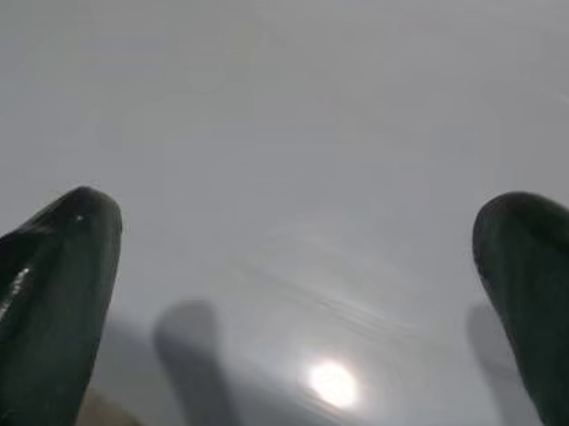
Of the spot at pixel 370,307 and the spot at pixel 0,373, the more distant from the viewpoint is the spot at pixel 370,307.
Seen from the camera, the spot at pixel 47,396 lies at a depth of 69 mm.
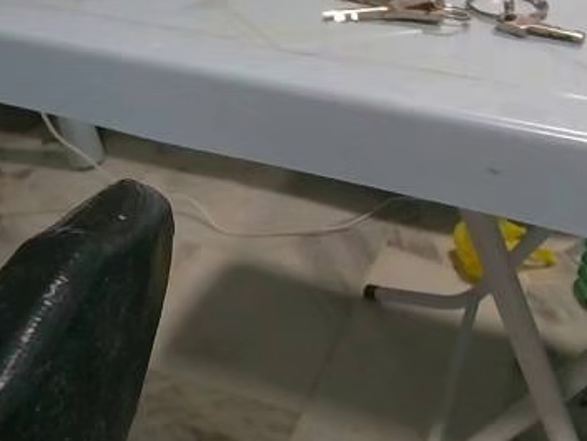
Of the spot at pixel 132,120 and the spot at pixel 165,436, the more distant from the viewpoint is the spot at pixel 165,436.
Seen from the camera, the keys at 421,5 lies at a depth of 320 mm.
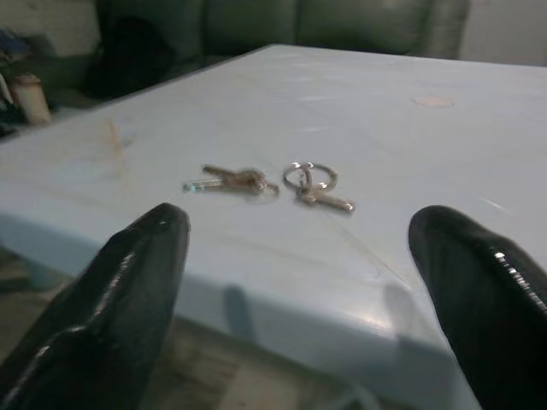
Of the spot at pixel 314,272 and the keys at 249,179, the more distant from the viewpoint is the keys at 249,179.
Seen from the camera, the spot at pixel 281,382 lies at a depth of 863 mm.
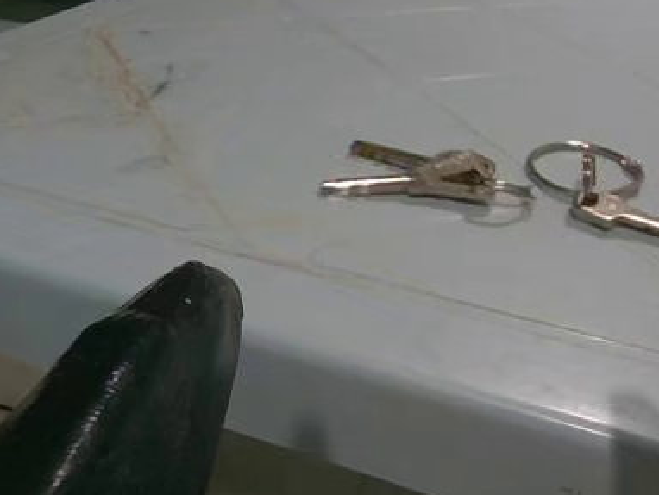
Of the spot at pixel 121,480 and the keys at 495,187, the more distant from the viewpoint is the keys at 495,187.
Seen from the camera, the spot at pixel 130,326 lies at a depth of 78 mm.
